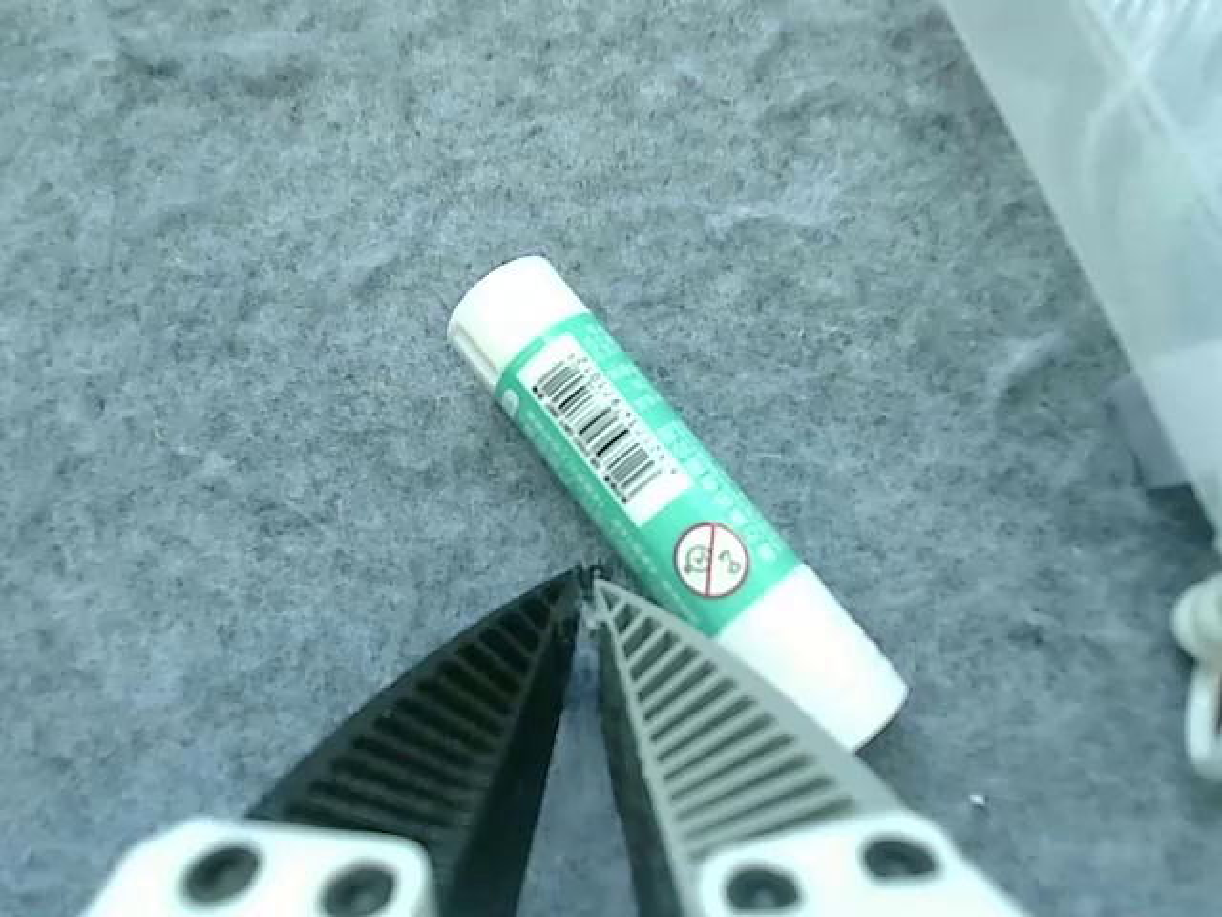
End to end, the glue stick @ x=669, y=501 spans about 84 millimetres.
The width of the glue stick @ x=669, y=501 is 19 millimetres.
